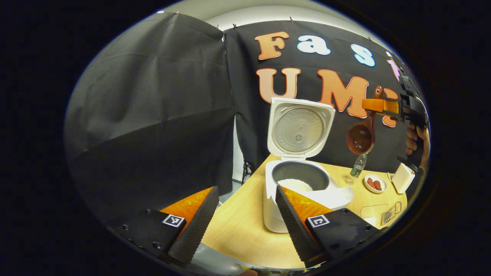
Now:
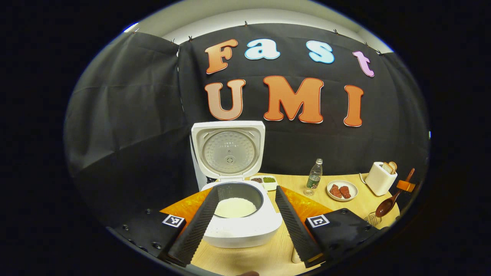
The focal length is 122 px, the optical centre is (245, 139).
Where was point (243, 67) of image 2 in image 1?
[296, 58]
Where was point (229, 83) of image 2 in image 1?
[284, 70]
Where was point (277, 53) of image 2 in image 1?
[328, 50]
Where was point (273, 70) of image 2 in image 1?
[325, 64]
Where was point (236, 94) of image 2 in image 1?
[290, 81]
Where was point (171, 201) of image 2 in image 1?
[205, 183]
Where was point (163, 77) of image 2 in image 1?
[213, 57]
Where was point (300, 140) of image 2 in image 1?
[346, 132]
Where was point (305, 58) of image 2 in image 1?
[352, 58]
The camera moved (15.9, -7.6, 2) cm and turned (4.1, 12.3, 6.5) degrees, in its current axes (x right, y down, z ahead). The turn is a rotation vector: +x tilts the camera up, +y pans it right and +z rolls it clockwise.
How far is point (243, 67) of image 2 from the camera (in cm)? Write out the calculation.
In image 1: (296, 58)
Lens distortion: too large to triangulate
Depth ≈ 67.6 cm
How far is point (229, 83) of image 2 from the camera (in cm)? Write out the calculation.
In image 1: (284, 70)
Lens distortion: too large to triangulate
Depth ≈ 74.8 cm
